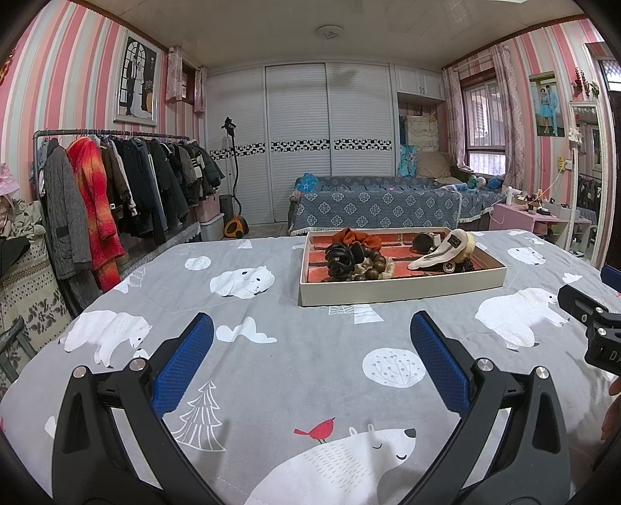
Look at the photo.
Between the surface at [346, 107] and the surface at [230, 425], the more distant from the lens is the surface at [346, 107].
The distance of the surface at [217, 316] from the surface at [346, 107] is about 3.7 metres.
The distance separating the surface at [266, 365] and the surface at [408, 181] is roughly 3.6 metres.
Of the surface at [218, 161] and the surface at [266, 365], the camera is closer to the surface at [266, 365].
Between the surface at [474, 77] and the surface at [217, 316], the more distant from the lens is the surface at [474, 77].
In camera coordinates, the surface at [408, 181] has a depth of 3.3 metres.
